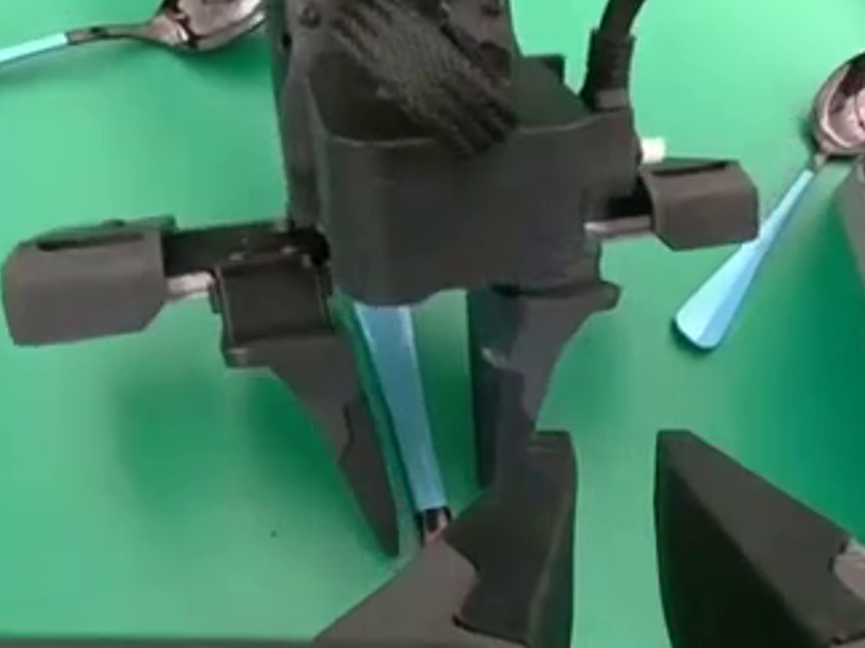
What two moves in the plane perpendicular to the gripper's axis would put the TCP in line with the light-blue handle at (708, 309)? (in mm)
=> right 51 mm; down 51 mm
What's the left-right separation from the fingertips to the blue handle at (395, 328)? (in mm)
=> left 55 mm
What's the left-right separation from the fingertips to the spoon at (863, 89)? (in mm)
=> right 125 mm
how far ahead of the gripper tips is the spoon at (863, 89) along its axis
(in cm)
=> roughly 27.0 cm
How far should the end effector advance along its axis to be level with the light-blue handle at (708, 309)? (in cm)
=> roughly 19.0 cm
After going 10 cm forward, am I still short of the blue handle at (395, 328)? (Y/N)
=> Y
